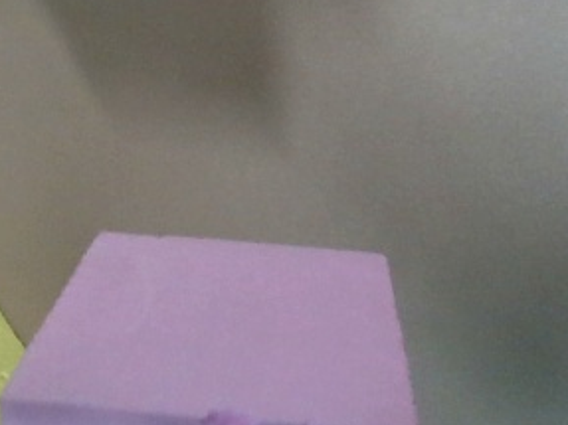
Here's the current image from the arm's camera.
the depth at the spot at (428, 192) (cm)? 27.7 cm
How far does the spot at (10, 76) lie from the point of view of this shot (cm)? 28.2 cm
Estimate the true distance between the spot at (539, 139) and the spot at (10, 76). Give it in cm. 19.2 cm
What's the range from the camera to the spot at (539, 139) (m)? 0.259 m
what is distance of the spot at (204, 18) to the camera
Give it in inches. 10.1 in
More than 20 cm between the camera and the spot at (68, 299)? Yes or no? no
